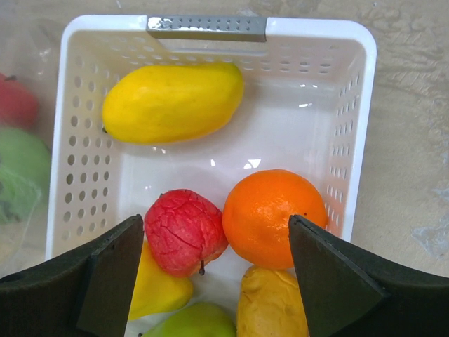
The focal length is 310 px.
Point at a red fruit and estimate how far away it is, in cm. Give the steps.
Location: (188, 242)
Opposite edges: (153, 205), (213, 259)
Span in pixels = √((213 - 153)² + (259 - 205)²) = 81 px
True span ≈ 6.3 cm
Depth = focal length × true span / span in pixels = 310 × 6.3 / 81 = 24.1 cm
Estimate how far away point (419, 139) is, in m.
0.246
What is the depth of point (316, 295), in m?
0.109
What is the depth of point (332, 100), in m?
0.255
